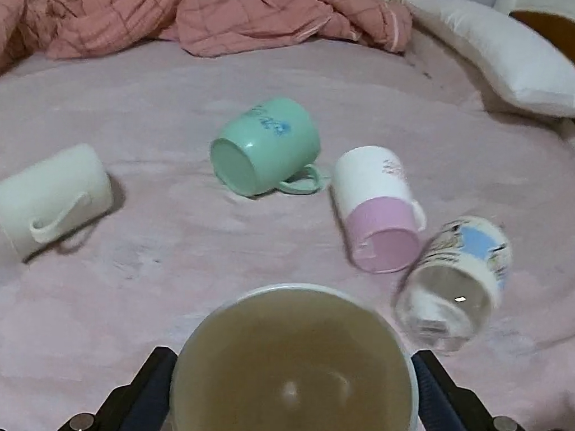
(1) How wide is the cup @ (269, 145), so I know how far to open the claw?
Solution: ~11.6 centimeters
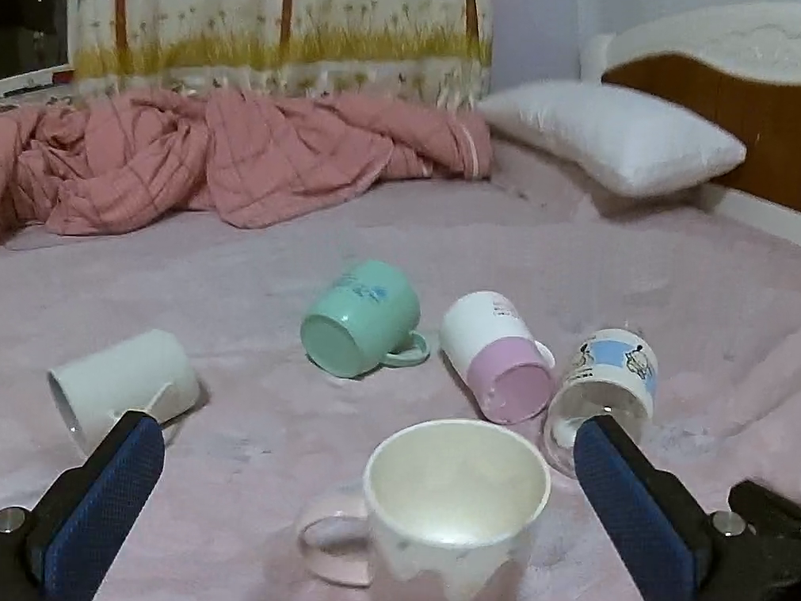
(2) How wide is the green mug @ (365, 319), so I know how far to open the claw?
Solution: ~11.6 centimeters
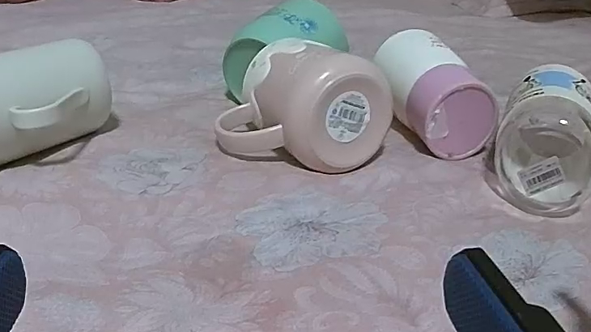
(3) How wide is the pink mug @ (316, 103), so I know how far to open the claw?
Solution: ~10.6 centimeters
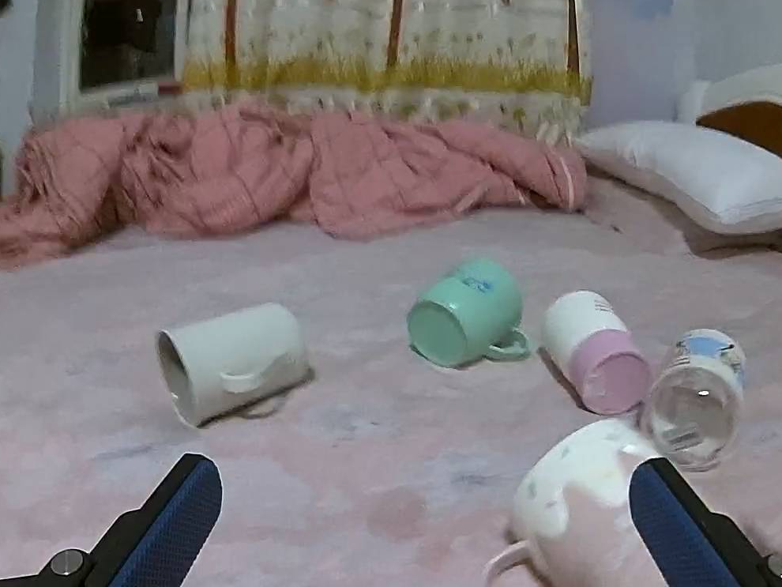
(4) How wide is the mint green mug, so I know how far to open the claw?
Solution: ~11.4 centimeters
